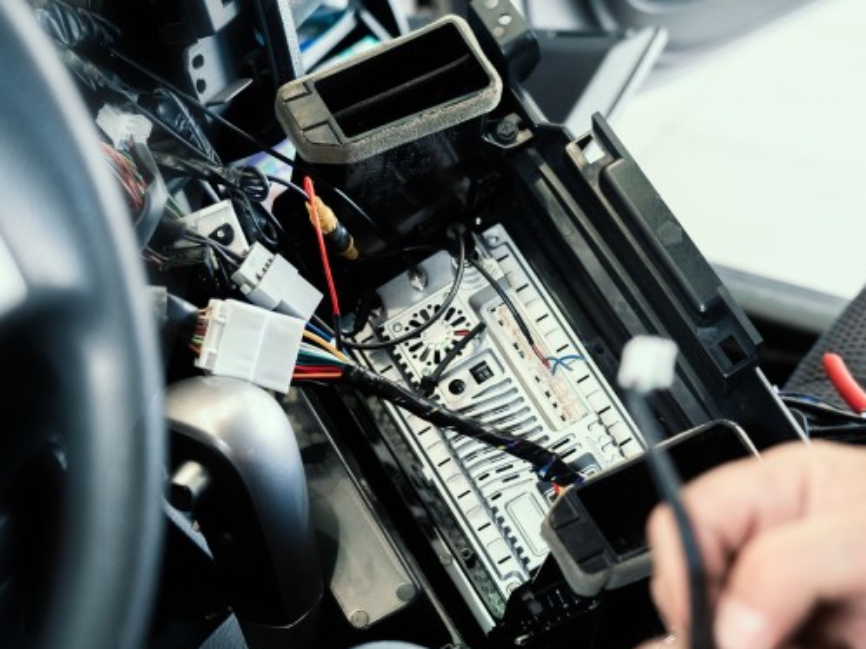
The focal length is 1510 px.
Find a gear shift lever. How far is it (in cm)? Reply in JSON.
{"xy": [249, 512], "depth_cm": 69.6}
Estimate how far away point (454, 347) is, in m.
0.821
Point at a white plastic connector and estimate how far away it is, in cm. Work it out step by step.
Position in the image: (249, 343)
Opposite edges: (200, 326), (294, 359)
Apparent size = √((294 - 200)² + (359 - 326)²) = 100 px
Actual size ≈ 5.0 cm
Distance from the camera = focal length · actual size / apparent size = 1510 · 5.0 / 100 = 75.5 cm
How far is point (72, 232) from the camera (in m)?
0.545
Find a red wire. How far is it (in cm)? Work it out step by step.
Position in the image: (322, 251)
Opposite edges: (306, 176), (338, 336)
Apparent size = √((338 - 306)² + (336 - 176)²) = 163 px
Actual size ≈ 8.8 cm
Distance from the camera = focal length · actual size / apparent size = 1510 · 8.8 / 163 = 81.5 cm
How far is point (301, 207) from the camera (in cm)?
82.3
